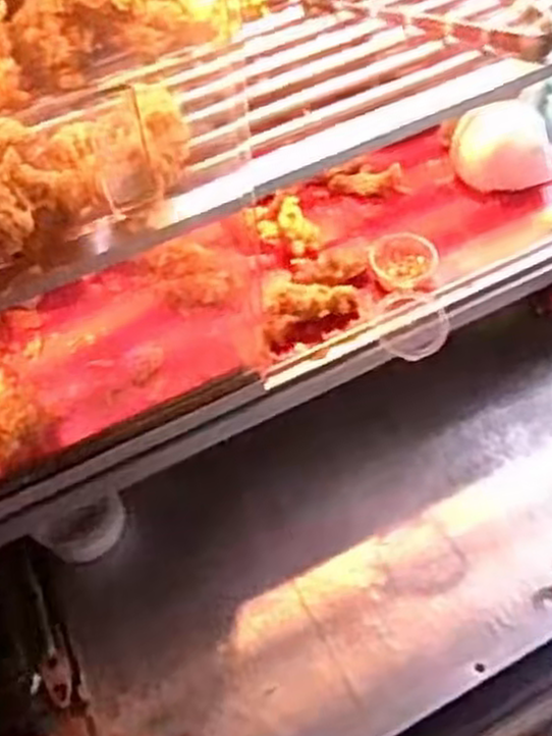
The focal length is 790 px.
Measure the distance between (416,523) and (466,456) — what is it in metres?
0.083

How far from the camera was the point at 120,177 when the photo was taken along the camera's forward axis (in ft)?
1.374

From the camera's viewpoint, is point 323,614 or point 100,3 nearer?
point 100,3

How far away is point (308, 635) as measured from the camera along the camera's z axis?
644 mm

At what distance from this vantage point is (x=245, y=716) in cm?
61.0

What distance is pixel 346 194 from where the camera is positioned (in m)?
0.717

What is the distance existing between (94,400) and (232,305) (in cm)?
13.0

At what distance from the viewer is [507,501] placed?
27.54 inches

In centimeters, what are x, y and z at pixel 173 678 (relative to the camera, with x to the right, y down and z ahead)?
(-7.9, 23.7, 62.4)

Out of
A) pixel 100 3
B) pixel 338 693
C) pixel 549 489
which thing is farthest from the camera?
pixel 549 489

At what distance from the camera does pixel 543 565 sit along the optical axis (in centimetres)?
65.7

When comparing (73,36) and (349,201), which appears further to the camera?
(349,201)

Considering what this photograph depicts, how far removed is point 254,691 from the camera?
24.38 inches

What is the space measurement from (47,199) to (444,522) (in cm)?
43.6

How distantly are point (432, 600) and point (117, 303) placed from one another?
35.0 centimetres

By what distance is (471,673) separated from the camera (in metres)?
0.616

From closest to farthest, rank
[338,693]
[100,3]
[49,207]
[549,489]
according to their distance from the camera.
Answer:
[49,207] → [100,3] → [338,693] → [549,489]

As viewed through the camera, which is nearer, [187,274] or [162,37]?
[162,37]

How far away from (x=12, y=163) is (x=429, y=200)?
16.46 inches

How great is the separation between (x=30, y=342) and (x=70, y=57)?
222 mm

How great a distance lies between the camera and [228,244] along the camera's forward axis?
665 millimetres

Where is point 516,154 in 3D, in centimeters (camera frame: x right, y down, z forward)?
(20.8, -18.4, 67.5)

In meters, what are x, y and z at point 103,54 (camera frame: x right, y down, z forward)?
(-0.133, -0.241, 0.590)
